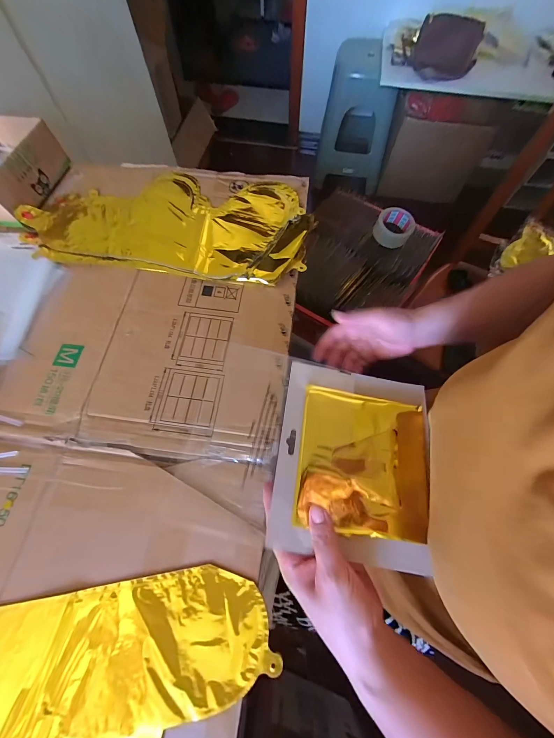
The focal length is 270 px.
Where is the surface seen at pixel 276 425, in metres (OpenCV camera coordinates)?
(-0.001, 0.071, 0.342)

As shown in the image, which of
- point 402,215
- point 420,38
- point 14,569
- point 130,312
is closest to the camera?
point 14,569

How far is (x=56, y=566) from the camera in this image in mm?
280

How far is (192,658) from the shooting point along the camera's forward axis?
256 mm

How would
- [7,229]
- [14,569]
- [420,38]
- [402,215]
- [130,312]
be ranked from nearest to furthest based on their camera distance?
1. [14,569]
2. [130,312]
3. [7,229]
4. [402,215]
5. [420,38]

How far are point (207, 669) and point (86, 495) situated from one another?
20.9 cm

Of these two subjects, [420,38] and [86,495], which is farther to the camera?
[420,38]

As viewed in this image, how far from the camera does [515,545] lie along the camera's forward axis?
17.2 centimetres

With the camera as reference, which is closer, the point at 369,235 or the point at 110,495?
the point at 110,495

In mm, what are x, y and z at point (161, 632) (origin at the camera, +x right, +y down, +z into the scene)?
(-112, 257, 266)

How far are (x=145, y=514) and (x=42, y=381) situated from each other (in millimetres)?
227

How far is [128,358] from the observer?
1.215 ft

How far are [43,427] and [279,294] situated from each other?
0.353m

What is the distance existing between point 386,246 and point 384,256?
0.040m

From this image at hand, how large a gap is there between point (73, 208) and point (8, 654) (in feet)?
1.991

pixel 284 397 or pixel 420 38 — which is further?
pixel 420 38

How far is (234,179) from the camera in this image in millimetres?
512

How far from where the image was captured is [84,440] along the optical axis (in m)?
0.330

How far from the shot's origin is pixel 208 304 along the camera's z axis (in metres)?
0.405

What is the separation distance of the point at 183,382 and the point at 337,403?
199 mm

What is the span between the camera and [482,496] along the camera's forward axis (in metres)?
0.197

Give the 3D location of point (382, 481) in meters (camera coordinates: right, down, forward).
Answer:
(0.107, 0.114, 0.276)

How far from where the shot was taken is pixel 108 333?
1.257ft
